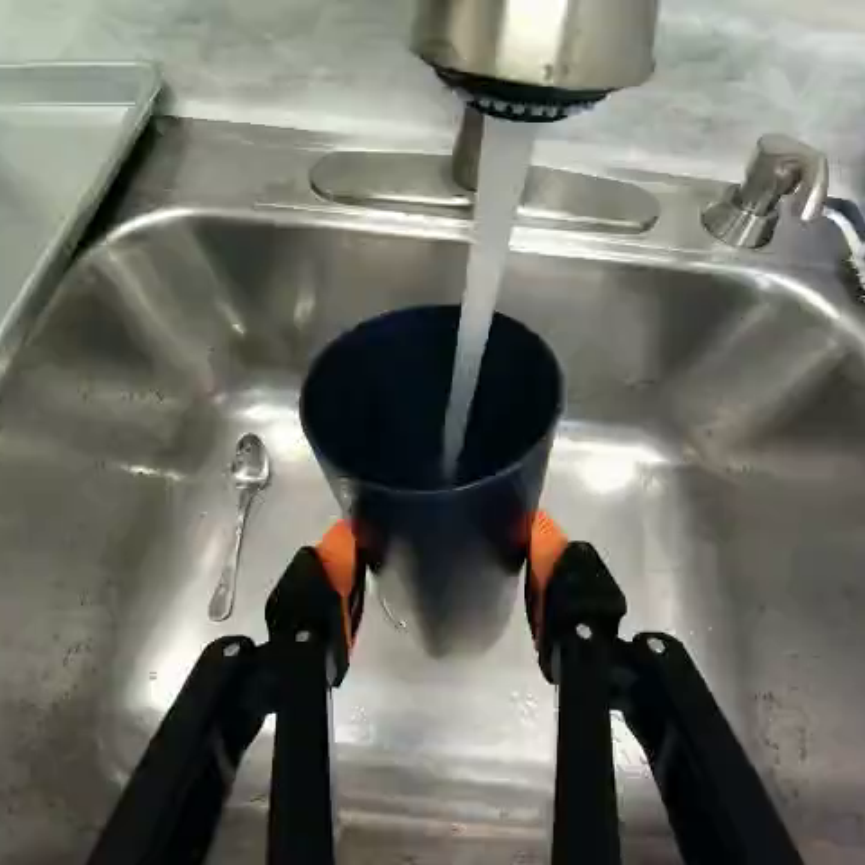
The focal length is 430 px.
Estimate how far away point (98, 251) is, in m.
0.277
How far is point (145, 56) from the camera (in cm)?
31.9
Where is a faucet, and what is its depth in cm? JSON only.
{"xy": [786, 166], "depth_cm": 27.4}
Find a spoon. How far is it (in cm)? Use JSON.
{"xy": [249, 467], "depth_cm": 42.1}
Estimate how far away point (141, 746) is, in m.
0.331
